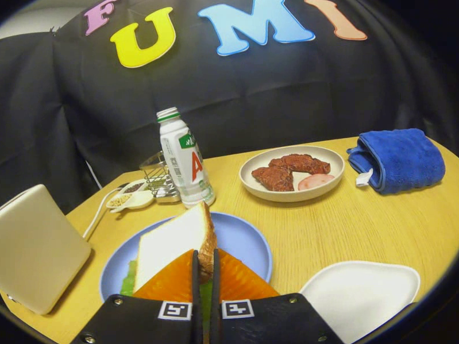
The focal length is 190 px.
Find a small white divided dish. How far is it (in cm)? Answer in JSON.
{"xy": [320, 153], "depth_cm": 36.6}
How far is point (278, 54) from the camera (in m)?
0.444
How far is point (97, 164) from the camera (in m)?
0.894
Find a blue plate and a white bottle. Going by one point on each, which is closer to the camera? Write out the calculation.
Blue plate: pixel (240, 239), depth ~ 22.7 cm
White bottle: pixel (182, 154), depth ~ 30.2 cm
Comparison: 22.7 < 30.2
Closer: blue plate
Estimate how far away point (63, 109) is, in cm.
77.8
